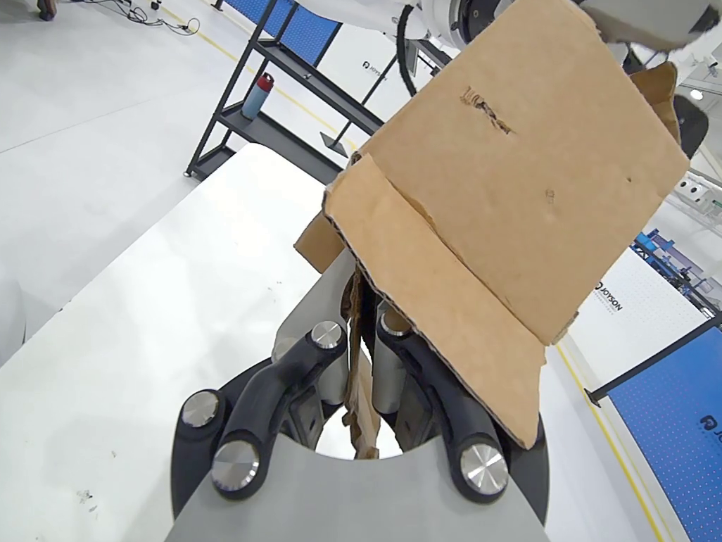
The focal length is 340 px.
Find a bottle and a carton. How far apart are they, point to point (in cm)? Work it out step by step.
Bottle: at (262, 89), depth ≈ 136.1 cm
Carton: at (499, 194), depth ≈ 10.3 cm
Offset in the image plane ≈ 76.6 cm
Depth offset = 136.1 - 10.3 = 125.8 cm
Straight-line distance = sqrt(offset in the image plane^2 + depth offset^2) = sqrt(76.6^2 + 125.8^2) = 147.3 cm
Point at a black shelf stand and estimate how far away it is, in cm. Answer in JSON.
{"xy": [262, 129], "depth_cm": 138.7}
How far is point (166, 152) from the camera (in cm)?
134.6
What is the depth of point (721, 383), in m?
2.006
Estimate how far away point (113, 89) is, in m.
1.411
